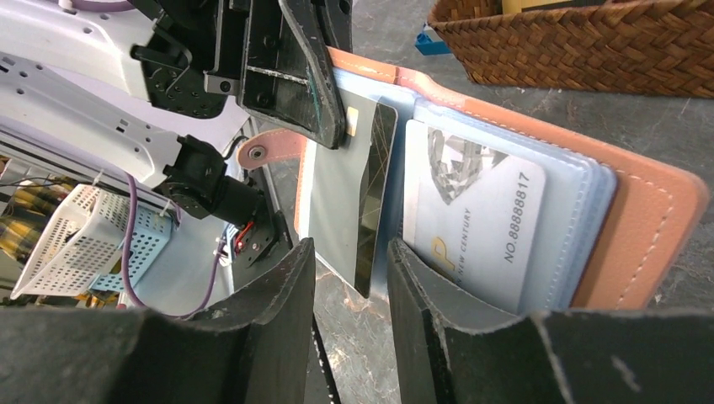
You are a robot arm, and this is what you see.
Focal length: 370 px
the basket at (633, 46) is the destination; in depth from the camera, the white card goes farther
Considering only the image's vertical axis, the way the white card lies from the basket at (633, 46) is down.
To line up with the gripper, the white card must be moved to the left in this image.
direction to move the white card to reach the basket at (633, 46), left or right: right
